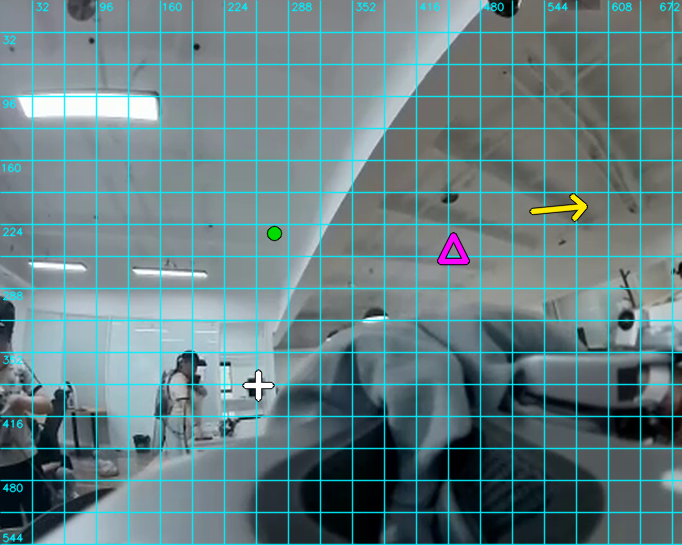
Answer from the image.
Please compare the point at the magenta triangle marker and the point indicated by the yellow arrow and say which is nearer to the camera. point indicated by the yellow arrow
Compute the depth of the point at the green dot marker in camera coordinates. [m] 4.93
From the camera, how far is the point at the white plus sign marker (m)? 5.66
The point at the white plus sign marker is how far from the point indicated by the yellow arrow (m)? 8.07
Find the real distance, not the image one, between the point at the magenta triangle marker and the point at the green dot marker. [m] 3.95
